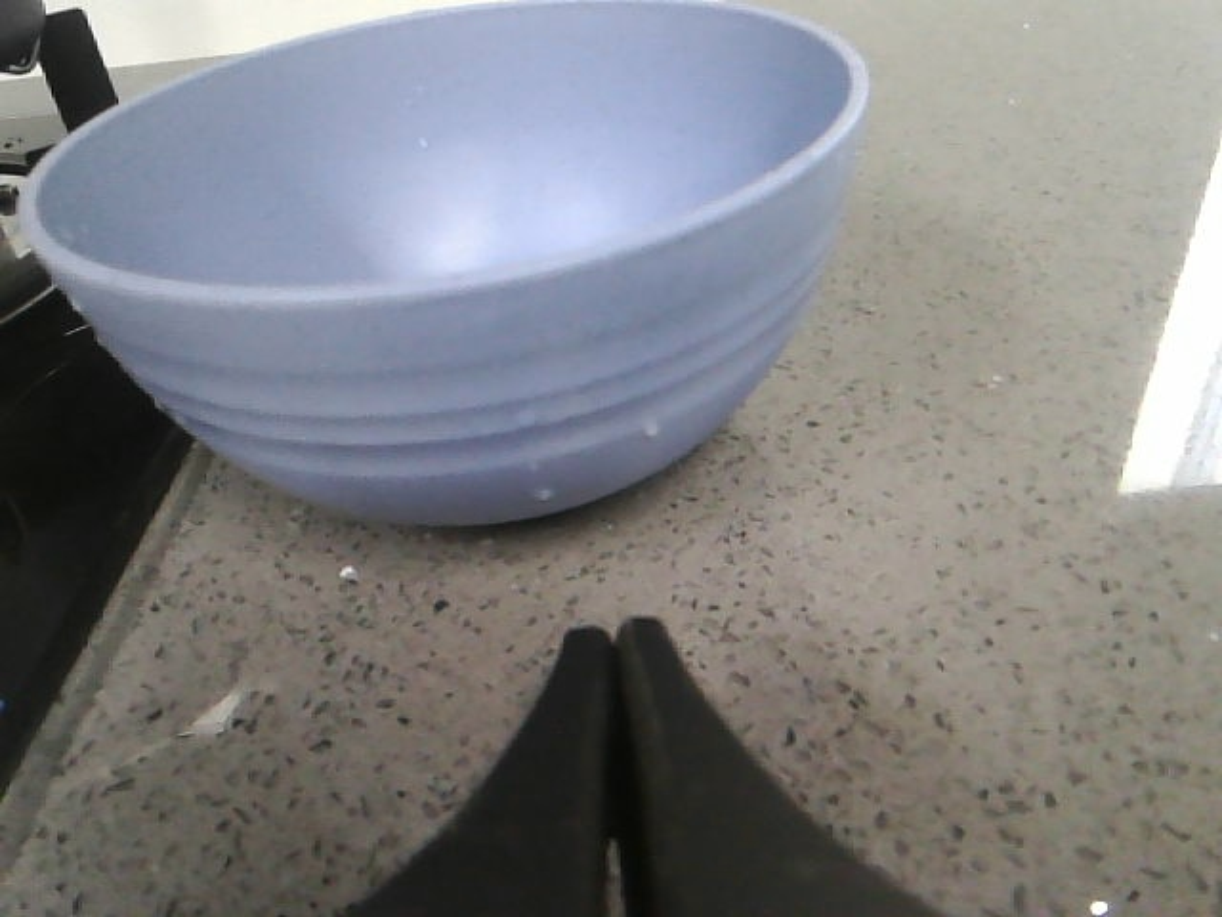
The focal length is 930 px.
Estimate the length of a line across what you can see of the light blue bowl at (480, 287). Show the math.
Actual span ≈ 11.7 cm
Opposite edges: (83, 314), (839, 219)
Apparent span = √((839 - 83)² + (314 - 219)²) = 762 px
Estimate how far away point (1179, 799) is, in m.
0.13
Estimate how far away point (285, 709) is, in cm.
16.0
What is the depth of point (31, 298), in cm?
27.7
